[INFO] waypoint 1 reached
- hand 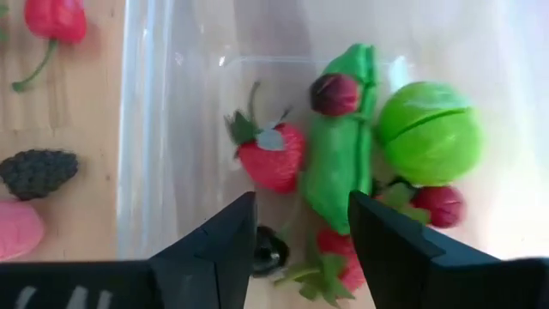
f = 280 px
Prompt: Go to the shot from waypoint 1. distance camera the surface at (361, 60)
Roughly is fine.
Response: 13 centimeters.

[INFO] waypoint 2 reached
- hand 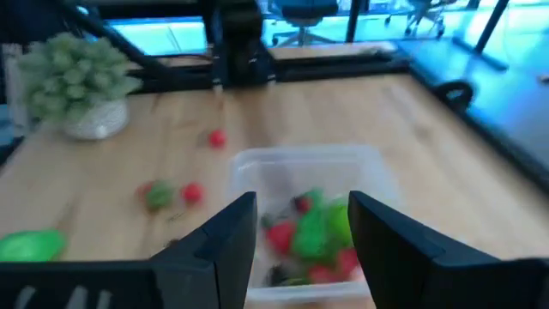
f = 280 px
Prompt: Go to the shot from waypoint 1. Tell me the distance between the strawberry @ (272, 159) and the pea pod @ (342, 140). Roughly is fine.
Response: 3 centimeters.

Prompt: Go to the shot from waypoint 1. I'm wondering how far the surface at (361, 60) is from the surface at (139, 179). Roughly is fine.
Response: 13 centimeters.

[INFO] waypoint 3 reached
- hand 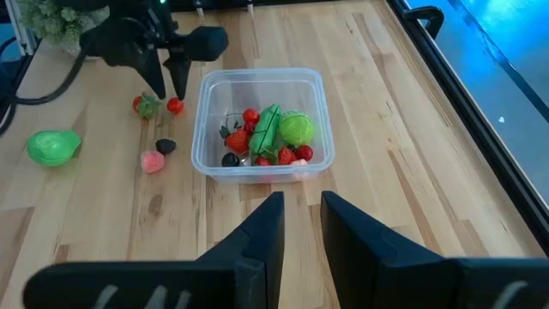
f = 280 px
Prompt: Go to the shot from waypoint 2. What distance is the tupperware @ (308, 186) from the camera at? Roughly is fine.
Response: 37 centimeters.

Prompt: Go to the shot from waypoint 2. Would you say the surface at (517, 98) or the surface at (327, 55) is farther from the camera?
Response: The surface at (517, 98).

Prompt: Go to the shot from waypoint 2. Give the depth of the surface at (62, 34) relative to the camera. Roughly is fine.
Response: 39 centimeters.

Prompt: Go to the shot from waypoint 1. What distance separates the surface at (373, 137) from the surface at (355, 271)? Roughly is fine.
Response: 7 centimeters.

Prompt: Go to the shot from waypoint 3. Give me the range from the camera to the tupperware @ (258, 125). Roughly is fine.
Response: 39 centimeters.

